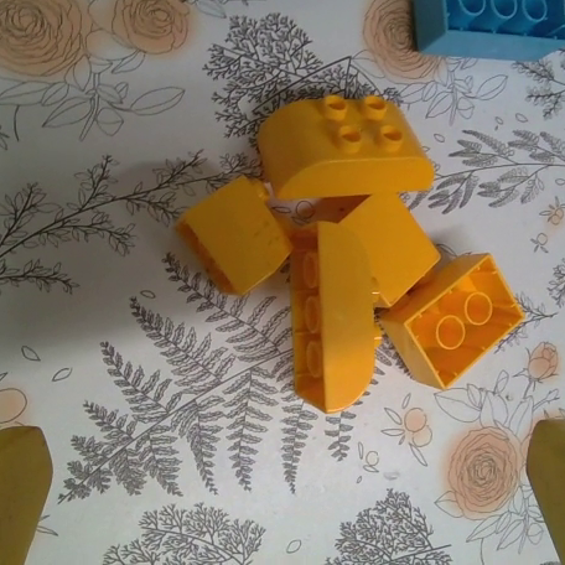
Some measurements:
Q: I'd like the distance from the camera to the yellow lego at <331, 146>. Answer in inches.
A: Close to 6 in.
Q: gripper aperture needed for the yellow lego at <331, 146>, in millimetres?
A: That'd be about 34 mm.
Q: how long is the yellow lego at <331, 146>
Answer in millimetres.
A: I'd guess 58 mm.
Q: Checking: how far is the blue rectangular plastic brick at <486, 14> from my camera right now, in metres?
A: Maybe 0.20 m.
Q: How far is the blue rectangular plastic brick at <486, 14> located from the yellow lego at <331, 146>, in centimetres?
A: Somewhere around 10 cm.
